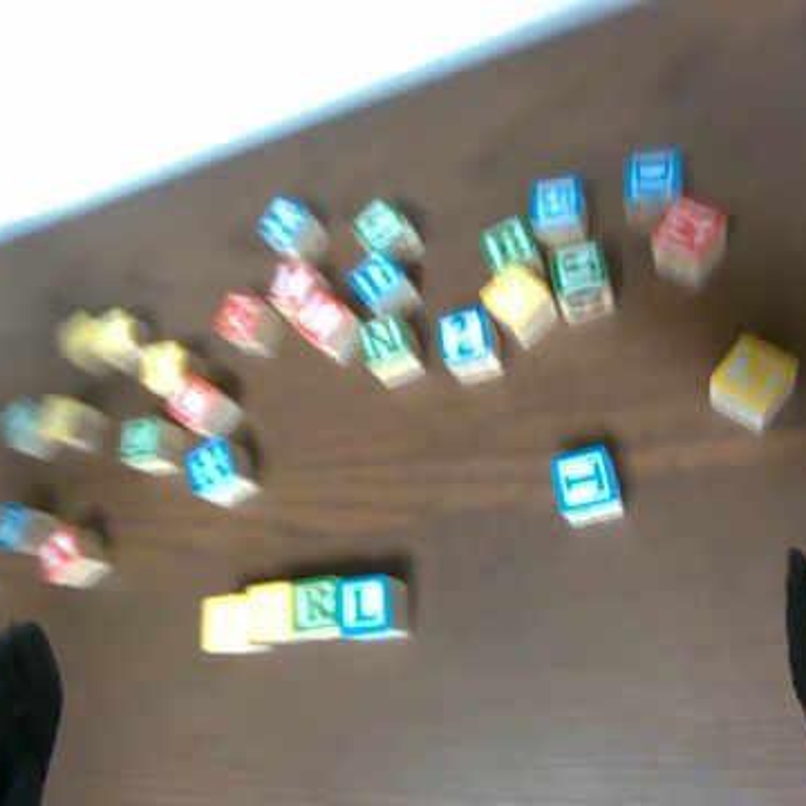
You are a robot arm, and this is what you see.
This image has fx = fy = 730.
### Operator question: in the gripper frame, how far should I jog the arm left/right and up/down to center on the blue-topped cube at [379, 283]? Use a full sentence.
In the end effector's frame, pointing the fingers straight at the blue-topped cube at [379, 283] calls for a shift of 16 millimeters to the left and 56 millimeters down.

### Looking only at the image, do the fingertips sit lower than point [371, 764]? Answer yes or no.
No.

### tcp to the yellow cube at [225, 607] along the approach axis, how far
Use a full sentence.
The approach depth from the fingertips to the yellow cube at [225, 607] is about 269 millimeters.

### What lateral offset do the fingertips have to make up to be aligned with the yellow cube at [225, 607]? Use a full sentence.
To line the gripper up with the yellow cube at [225, 607], it needs to move 106 millimeters to the left.

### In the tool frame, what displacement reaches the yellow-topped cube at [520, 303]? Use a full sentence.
The fingertips will meet the yellow-topped cube at [520, 303] after a gripper-frame move of 68 millimeters to the right, 54 millimeters down and 339 millimeters forward.

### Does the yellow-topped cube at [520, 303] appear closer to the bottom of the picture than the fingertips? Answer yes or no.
No.

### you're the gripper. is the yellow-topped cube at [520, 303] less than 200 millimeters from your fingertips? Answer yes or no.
no

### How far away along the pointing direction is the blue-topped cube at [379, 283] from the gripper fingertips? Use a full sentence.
The axial distance from the jaws to the blue-topped cube at [379, 283] is 388 millimeters.

